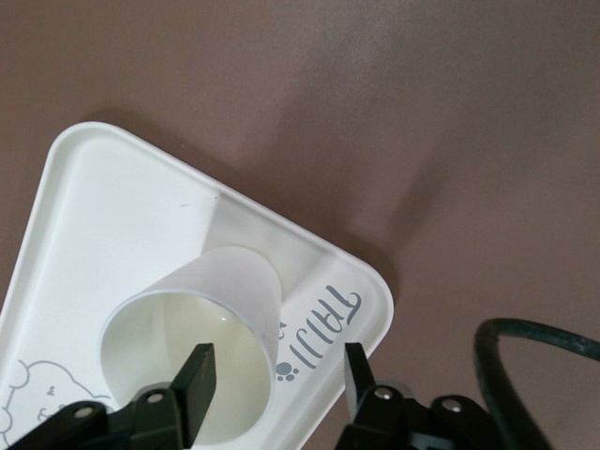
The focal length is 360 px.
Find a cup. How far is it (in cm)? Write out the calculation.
Position in the image: (221, 299)
Edge pixels: (103, 335), (277, 349)
Size in the image = sqrt((277 - 103)^2 + (349 - 335)^2) = 175 px
Physical size ≈ 7.1 cm
Depth = focal length * physical size / size in the image = 360 * 7.1 / 175 = 14.6 cm
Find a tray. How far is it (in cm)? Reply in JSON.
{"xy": [124, 213], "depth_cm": 22.0}
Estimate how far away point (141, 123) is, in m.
0.207
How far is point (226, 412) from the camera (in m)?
0.167
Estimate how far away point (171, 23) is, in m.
0.191
